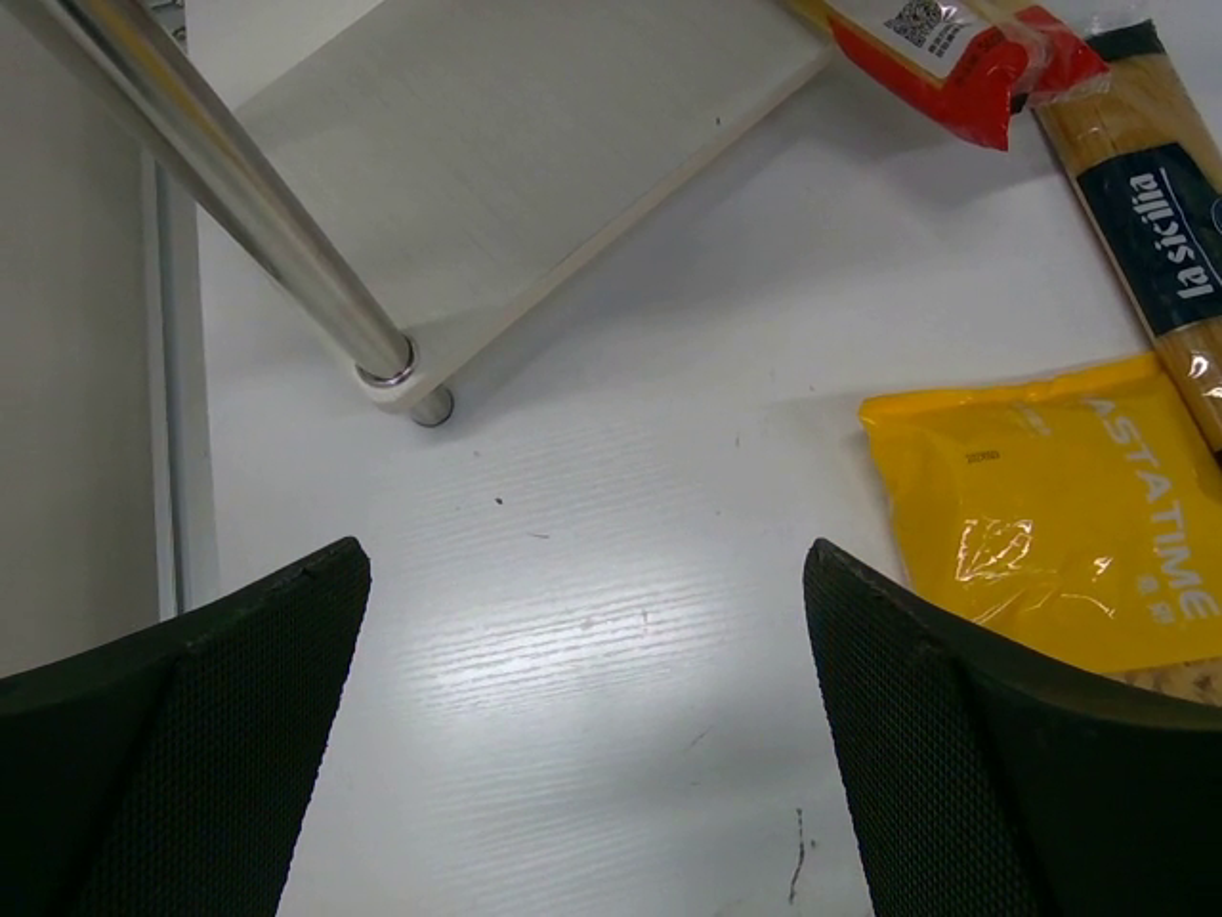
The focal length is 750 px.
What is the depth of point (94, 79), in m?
0.177
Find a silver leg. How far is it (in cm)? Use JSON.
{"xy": [107, 39], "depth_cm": 16.9}
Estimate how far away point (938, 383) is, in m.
0.401
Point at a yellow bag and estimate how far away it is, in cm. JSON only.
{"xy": [1058, 501], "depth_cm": 32.9}
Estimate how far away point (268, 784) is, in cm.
10.6
